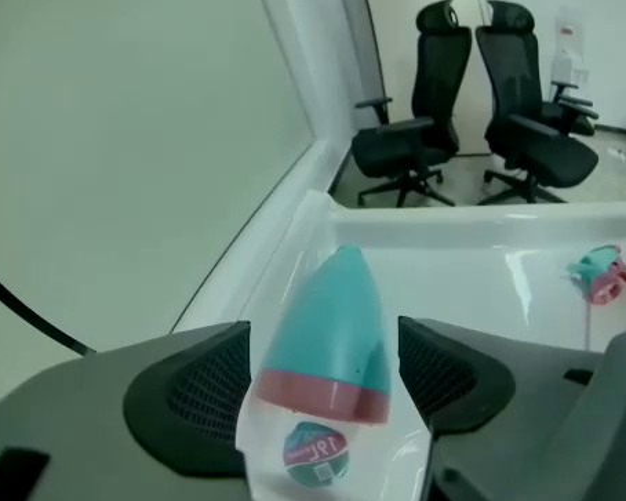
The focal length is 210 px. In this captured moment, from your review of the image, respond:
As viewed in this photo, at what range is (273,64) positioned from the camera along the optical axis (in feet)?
3.270

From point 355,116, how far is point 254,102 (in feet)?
5.155

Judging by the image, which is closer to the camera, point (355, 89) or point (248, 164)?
point (248, 164)

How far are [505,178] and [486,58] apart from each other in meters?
0.870

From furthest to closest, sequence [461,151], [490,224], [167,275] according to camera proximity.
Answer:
1. [461,151]
2. [167,275]
3. [490,224]

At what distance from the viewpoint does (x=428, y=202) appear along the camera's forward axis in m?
1.283

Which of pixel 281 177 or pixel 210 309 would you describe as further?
pixel 281 177

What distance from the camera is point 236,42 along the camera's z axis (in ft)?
2.407

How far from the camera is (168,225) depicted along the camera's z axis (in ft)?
2.305

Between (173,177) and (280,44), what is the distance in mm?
1188

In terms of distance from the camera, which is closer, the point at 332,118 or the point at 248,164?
the point at 248,164

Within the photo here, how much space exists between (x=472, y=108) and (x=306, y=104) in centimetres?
137.5

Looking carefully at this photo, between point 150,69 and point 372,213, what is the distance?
927mm

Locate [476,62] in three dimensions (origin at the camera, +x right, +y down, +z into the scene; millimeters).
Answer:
(1245, -1375, 916)

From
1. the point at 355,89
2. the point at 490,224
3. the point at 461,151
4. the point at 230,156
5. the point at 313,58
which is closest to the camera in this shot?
the point at 490,224

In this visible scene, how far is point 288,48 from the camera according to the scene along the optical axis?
1.024 metres

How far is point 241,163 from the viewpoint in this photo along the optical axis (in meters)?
0.962

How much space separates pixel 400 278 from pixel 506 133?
3.687 ft

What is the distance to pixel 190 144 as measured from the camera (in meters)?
0.712

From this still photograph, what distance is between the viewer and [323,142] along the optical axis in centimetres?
151.0

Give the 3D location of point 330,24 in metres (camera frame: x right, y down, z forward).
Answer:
(0.134, -2.073, 1.252)

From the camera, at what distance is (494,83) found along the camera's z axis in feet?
1.947

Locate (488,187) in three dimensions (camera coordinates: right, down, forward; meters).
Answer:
(1.294, -0.426, 1.193)
